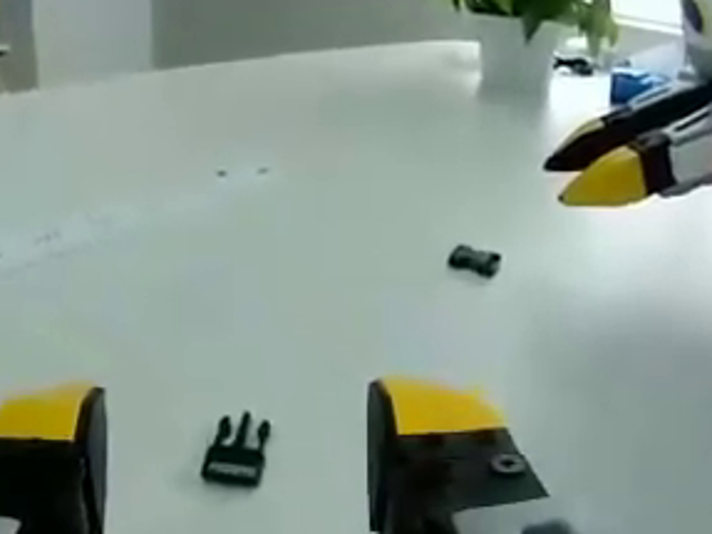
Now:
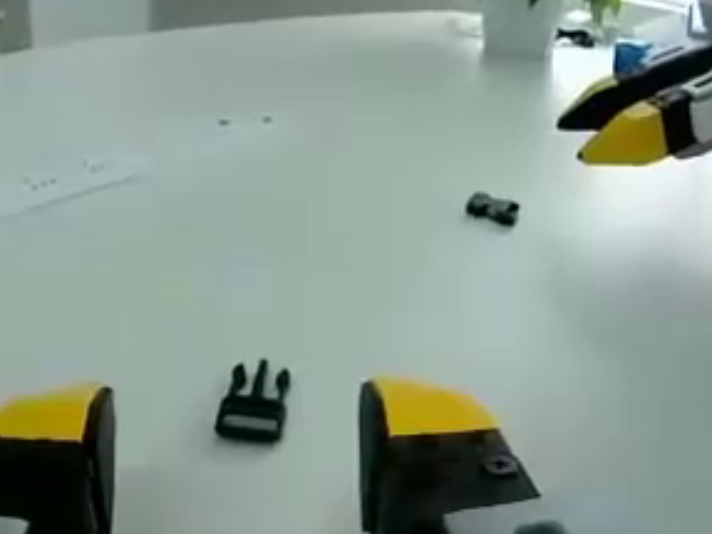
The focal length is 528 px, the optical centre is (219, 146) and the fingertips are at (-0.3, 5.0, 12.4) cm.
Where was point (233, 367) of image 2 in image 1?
[219, 419]
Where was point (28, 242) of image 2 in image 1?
[32, 291]
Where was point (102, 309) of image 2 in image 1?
[101, 360]
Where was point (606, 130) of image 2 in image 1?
[588, 173]
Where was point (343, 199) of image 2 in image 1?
[332, 251]
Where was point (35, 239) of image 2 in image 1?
[40, 291]
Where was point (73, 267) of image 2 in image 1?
[74, 319]
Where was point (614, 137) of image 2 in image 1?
[594, 181]
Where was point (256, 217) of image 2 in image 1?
[248, 270]
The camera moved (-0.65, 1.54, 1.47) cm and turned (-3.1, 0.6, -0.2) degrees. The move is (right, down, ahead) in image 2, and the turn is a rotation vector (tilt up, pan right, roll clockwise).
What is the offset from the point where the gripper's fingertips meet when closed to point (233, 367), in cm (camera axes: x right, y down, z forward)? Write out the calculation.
Same point in image 1: (219, 419)
Lens distortion: significant, but it mostly cancels in the depth
Without the rotation = (219, 419) rotated by (3.1, -0.6, 0.2) degrees = (213, 384)
Shift in x = 213 − 233 = -20 px
Pixels from centre = 213 − 219 = -6 px
Depth = (focal length × move right − pixels from centre × move ahead) ÷ shift = (528 × (-0.65) − (-6) × 1.47) ÷ (-20) = (-343.2 − (-8.82)) ÷ (-20) = -334.38 ÷ (-20) = 16.7 cm
Right of the camera ≈ 0.5 cm
Down from the camera ≈ 7.4 cm
Offset = (right, down, depth) − fingertips = (0.5, 7.4, 16.7) − (-0.3, 5.0, 12.4) = (0.8, 2.4, 4.3) cm
Between the fingers? no
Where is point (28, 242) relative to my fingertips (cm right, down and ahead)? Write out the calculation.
Same point in image 1: (32, 291)
Lens distortion: too large to triangulate
Depth by eye ≈ 25.1 cm
Right of the camera ≈ -9.7 cm
Down from the camera ≈ 4.8 cm
Offset = (right, down, depth) − fingertips = (-9.7, 4.8, 25.1) − (-0.3, 5.0, 12.4) = (-9.4, -0.2, 12.7) cm
Between the fingers? no
